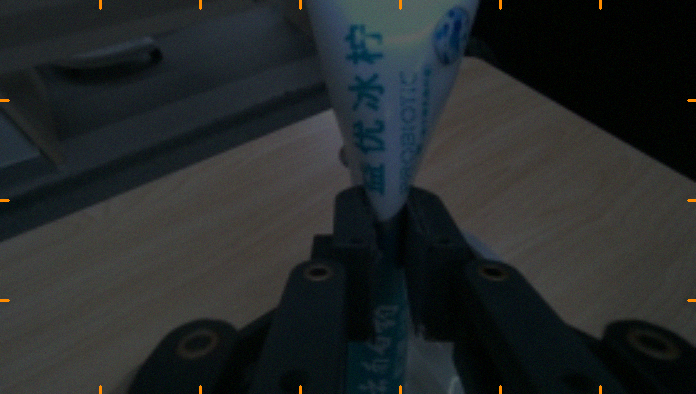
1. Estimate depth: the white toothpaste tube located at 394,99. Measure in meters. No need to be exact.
0.08 m
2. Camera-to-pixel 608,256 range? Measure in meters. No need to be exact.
0.29 m
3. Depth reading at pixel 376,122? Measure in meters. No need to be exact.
0.08 m
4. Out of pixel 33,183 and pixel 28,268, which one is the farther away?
pixel 33,183
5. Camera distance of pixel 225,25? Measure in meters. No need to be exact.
1.82 m
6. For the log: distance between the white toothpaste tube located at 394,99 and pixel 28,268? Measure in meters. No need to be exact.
0.35 m
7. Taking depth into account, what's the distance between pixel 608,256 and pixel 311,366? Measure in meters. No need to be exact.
0.33 m
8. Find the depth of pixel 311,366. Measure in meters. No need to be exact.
0.05 m
